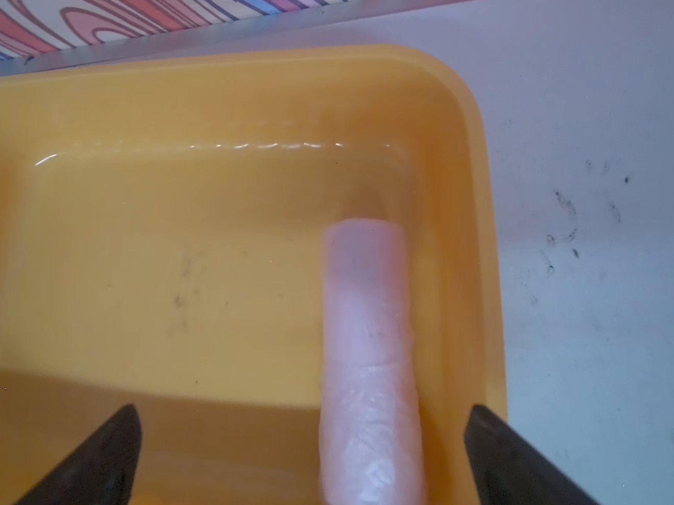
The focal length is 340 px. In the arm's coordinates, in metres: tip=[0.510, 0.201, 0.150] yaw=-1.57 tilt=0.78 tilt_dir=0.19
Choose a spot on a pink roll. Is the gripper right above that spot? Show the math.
Pink roll: pixel (371, 452)
Going straight down, the gripper lands at: (334, 389)
Gap right in the image ≈ 0.017 m
Gap up in the image ≈ -0.026 m
Image right, in the arm's axes = (cos(yaw), sin(yaw)) = (cos(-1.57), sin(-1.57)) = (0.001, -1.000)
Image up, in the arm's axes = (-sin(yaw), cos(yaw)) = (1.000, 0.001)
Move = gap right · image right + gap up · image up = 0.017 · (0.001, -1.000) + (-0.026) · (1.000, 0.001) = (-0.026, -0.017) m
Goal = tip + move = (0.510, 0.201) + (-0.026, -0.017) = (0.484, 0.184) m
Distance to move = √((-0.026)² + (-0.017)²) = 0.031 m
Lined up (within 0.02 m)? 0.031 ≥ 0.02, so no
